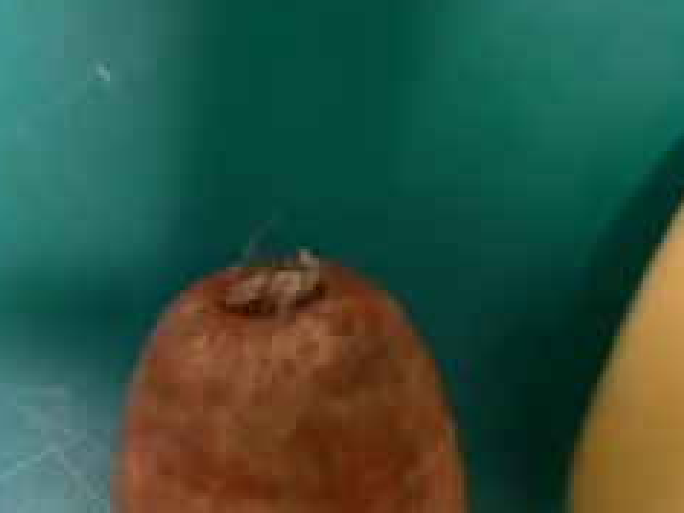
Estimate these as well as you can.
Operator: Using depth, how far is the spot at (439, 53) from the spot at (497, 270)? Use a full sentence.
Robot: Measured in 3D, the distance from the spot at (439, 53) to the spot at (497, 270) is 19 millimeters.
Operator: What's the depth to the spot at (424, 146)? Use a full sentence.
Robot: The spot at (424, 146) appears at a camera distance of 77 millimeters.
Operator: How far away does the spot at (497, 270) sit from the point where this was shot? Tell me briefly.
Robot: The scene depth at the spot at (497, 270) is 81 millimeters.
Operator: How far from the camera would you say the spot at (192, 50) is? Tell me briefly.
Robot: The depth of the spot at (192, 50) is 74 millimeters.
Operator: How distant is the spot at (192, 50) from the spot at (123, 24)? Use a full sentence.
Robot: The direct distance between the spot at (123, 24) and the spot at (192, 50) works out to 6 millimeters.
